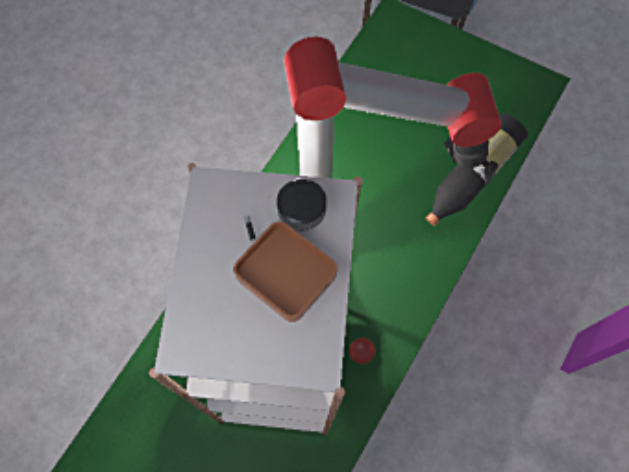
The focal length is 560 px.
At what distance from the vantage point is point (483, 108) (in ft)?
3.640

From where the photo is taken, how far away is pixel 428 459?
2120 millimetres

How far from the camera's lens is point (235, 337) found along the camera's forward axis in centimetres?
89.0

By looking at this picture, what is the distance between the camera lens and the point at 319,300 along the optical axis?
0.918m

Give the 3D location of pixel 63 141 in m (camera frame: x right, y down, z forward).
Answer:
(-1.192, -0.443, 2.706)

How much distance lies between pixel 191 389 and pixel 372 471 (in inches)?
50.05

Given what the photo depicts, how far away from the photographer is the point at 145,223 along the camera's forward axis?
253.3cm

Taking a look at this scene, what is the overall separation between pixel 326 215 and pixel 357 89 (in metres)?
0.233

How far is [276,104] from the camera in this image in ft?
9.195

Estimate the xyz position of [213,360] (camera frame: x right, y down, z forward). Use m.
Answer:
(-0.162, 0.197, 0.874)

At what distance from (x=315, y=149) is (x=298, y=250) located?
11.77 inches

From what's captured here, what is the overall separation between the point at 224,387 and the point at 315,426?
51.9 cm

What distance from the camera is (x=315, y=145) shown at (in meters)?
1.161

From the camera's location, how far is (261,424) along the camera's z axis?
4.980 ft

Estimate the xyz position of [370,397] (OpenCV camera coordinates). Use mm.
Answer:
(161, 459, 1564)

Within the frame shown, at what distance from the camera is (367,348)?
1556 millimetres
